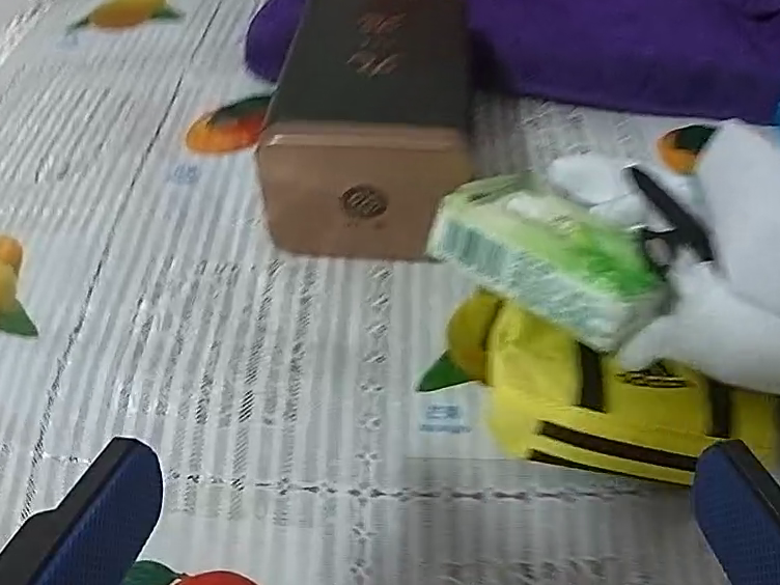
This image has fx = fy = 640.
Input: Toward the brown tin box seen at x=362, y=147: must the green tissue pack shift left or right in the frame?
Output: left
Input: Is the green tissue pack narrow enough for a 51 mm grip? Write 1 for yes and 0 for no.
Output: 1
